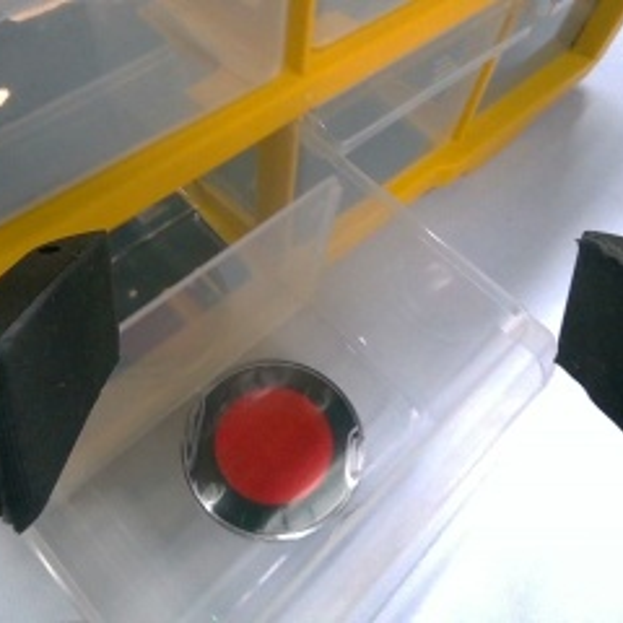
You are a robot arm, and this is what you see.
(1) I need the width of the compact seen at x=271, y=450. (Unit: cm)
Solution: 6.1 cm.
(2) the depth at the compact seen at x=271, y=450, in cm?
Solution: 19.4 cm.
